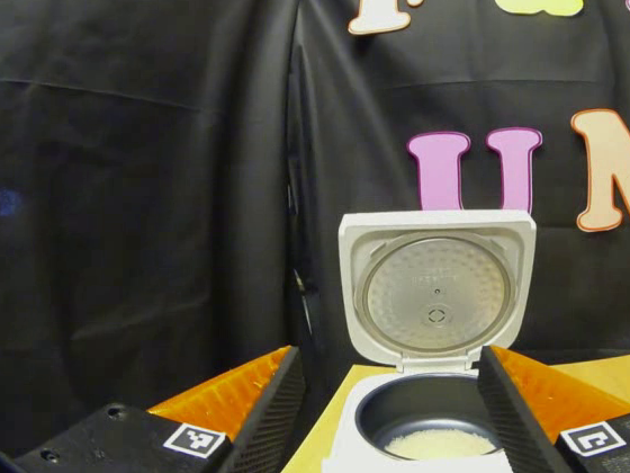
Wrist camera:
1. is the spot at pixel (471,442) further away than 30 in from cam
no
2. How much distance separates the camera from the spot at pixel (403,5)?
29.2 in
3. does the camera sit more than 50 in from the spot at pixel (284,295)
no
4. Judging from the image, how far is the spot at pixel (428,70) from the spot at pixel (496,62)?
6.7 in
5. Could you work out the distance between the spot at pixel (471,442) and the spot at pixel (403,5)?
42.6 in
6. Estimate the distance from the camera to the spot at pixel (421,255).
16.1 in
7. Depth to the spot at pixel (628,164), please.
21.0 in
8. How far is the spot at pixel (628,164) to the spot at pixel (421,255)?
22.6 in
